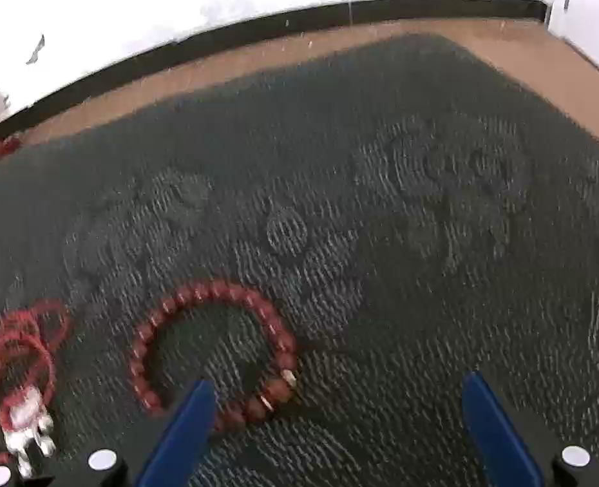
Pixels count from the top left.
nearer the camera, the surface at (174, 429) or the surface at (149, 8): The surface at (174, 429).
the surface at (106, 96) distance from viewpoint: 1328 mm.
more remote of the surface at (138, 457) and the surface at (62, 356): The surface at (62, 356).
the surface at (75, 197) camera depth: 223 mm.
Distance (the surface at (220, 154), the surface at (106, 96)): 1419 mm.
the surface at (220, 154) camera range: 215 mm.
